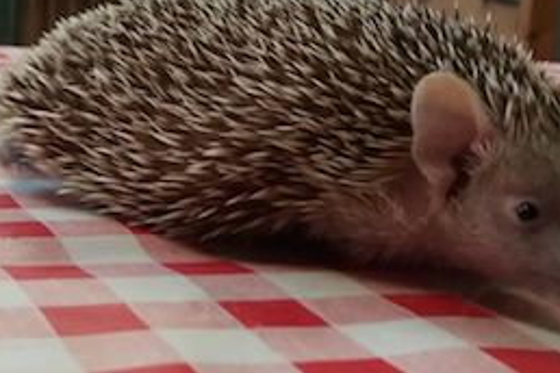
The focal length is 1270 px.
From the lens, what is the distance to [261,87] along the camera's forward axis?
84 centimetres

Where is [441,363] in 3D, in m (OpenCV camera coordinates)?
(0.08, 0.09, 0.64)

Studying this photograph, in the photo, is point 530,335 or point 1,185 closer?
point 530,335

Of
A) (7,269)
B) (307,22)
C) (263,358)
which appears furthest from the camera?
(307,22)

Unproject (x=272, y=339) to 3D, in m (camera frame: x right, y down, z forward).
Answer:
(0.00, 0.08, 0.66)

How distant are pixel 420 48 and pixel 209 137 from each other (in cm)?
15

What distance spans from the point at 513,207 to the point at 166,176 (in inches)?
9.4

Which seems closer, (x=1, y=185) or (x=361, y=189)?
(x=361, y=189)

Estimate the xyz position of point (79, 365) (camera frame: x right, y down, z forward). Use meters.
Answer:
(-0.09, 0.08, 0.60)

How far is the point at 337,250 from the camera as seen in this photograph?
84 centimetres

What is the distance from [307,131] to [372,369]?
0.23 m

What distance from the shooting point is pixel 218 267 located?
2.65 feet

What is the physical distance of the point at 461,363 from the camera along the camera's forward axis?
65cm

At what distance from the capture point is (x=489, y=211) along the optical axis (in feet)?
2.49

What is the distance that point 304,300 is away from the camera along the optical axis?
74 cm

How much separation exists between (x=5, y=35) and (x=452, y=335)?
17.1 ft

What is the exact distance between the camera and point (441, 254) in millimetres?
806

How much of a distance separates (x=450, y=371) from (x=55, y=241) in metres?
0.32

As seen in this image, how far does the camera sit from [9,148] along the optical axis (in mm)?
1026

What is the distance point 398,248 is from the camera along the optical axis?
813 millimetres

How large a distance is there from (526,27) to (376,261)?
2175 millimetres

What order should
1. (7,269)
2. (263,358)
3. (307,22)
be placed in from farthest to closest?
(307,22), (7,269), (263,358)
